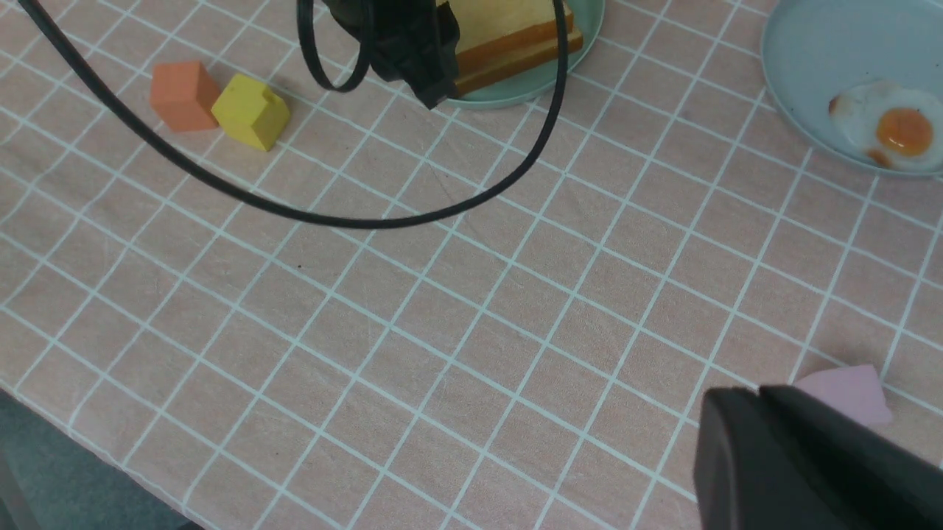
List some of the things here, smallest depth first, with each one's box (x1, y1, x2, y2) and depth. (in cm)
1. pink block: [794, 365, 892, 426]; 38.4 cm
2. fried egg: [829, 80, 943, 172]; 47.5 cm
3. yellow block: [211, 74, 290, 151]; 47.5 cm
4. orange block: [150, 60, 220, 132]; 48.1 cm
5. bread slice: [455, 28, 583, 97]; 50.1 cm
6. green plate: [446, 0, 605, 110]; 50.9 cm
7. light blue plate: [762, 0, 943, 177]; 51.1 cm

